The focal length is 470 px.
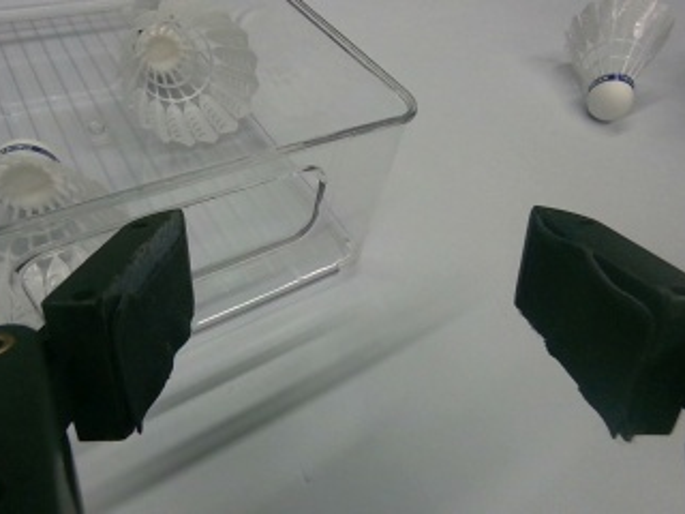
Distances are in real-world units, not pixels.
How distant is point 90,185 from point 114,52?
0.414ft

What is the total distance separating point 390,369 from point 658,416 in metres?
0.105

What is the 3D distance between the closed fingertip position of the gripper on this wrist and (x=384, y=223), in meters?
0.117

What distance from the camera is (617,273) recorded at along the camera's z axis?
79 mm

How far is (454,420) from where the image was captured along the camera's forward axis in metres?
0.167

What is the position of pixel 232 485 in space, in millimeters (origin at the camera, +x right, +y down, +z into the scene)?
(-34, 70, 140)

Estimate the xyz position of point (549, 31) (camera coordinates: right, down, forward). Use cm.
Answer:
(18.1, -19.8, 41.3)

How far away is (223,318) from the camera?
17.5 centimetres

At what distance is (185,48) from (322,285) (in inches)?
5.85

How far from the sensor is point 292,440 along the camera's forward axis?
152 mm

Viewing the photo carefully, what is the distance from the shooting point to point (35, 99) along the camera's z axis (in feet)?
0.765

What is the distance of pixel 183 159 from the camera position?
0.225m

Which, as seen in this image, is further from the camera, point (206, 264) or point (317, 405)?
point (206, 264)

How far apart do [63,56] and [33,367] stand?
10.47 inches

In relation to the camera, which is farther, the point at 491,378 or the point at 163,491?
the point at 491,378

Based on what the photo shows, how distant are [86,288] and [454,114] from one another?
267mm

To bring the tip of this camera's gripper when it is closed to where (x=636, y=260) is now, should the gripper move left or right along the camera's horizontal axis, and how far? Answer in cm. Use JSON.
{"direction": "right", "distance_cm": 5.0}

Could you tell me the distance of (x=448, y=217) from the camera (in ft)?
0.766

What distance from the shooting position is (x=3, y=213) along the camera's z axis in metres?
0.160

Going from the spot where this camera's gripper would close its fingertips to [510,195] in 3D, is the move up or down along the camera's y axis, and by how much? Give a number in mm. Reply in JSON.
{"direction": "up", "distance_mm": 28}

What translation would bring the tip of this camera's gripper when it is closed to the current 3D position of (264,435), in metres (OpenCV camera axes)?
(-0.026, 0.063, 0.043)

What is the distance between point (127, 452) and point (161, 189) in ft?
0.299

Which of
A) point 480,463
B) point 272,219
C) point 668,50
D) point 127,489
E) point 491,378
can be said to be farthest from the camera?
point 668,50

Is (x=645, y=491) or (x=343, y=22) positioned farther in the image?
(x=343, y=22)

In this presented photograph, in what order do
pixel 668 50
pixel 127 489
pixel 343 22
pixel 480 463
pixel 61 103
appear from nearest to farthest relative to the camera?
pixel 127 489
pixel 480 463
pixel 61 103
pixel 343 22
pixel 668 50

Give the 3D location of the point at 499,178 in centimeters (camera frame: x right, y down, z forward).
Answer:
(8.7, -4.3, 26.1)

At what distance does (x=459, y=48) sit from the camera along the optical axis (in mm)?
359
